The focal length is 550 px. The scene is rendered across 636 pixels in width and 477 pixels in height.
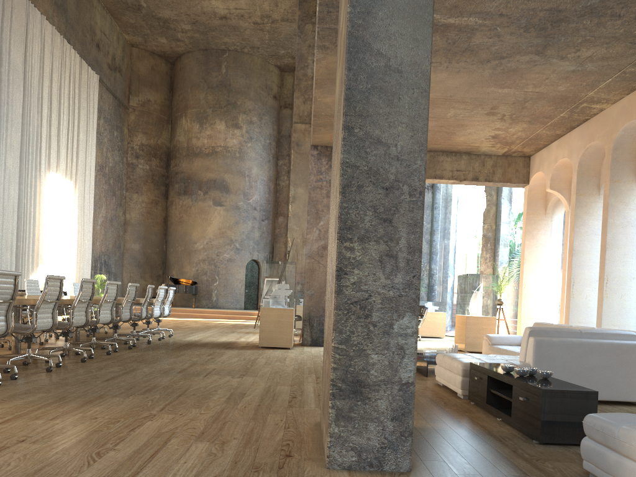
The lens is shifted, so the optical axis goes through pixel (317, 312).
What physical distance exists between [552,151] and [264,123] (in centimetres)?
1726

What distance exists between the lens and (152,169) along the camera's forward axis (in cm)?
2455

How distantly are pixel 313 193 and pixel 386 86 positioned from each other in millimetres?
7759

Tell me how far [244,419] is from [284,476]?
127 centimetres

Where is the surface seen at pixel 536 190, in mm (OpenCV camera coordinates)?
(4247, -2372, 10619)

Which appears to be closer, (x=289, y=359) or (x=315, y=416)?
(x=315, y=416)

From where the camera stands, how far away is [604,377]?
524cm

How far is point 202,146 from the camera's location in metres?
23.8

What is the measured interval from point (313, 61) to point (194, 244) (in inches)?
384

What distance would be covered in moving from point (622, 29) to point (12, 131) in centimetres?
1416

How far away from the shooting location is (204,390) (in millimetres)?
5026

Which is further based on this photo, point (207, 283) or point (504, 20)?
point (207, 283)

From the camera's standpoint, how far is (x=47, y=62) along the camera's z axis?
1601 centimetres

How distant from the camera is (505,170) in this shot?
10.6 metres

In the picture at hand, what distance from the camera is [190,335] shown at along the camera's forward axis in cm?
1185

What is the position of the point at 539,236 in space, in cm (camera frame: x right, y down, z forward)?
(432, -148, 1066)

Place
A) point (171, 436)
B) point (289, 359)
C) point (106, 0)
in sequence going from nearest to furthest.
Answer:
point (171, 436) < point (289, 359) < point (106, 0)

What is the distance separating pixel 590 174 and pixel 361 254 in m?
7.43

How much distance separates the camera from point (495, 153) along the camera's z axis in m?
10.4

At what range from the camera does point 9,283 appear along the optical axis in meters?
4.98

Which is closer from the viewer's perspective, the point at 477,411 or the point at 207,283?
the point at 477,411

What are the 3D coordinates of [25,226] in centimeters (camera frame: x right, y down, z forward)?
(-812, -239, 1517)

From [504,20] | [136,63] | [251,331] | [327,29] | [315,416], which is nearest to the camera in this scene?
[315,416]
